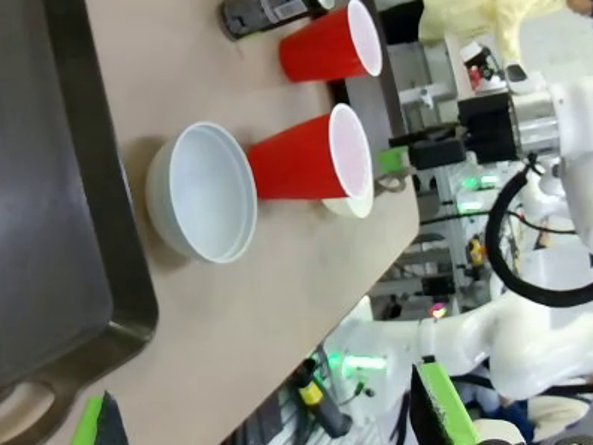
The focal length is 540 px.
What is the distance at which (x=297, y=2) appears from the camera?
48.0cm

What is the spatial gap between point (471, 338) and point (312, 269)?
1.520ft

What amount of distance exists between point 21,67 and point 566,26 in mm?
4625

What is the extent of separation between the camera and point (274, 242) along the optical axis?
580mm

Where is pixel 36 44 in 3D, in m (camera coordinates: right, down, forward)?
(-0.178, -0.123, 0.330)

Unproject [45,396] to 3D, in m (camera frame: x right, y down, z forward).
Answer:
(-0.156, 0.113, 0.306)

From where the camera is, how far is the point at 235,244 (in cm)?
44.6

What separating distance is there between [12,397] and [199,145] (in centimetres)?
24.7

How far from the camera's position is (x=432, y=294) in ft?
8.66

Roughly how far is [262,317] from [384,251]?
38.2cm

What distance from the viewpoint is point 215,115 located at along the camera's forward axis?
51.1cm

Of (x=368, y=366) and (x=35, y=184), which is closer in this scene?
(x=35, y=184)

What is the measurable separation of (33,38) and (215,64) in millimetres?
217

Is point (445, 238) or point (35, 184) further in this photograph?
point (445, 238)

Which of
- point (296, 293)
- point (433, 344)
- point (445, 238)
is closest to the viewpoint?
point (296, 293)

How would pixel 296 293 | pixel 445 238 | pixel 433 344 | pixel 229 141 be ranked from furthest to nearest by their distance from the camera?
pixel 445 238
pixel 433 344
pixel 296 293
pixel 229 141

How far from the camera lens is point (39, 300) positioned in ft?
1.05

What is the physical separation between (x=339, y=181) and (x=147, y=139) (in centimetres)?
17.3

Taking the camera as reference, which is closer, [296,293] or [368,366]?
[296,293]

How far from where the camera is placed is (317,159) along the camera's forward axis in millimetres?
481

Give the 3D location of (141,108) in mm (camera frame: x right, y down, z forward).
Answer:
(-124, -92, 417)

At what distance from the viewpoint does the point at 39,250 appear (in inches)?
12.76

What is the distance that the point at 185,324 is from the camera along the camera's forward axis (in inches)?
17.22
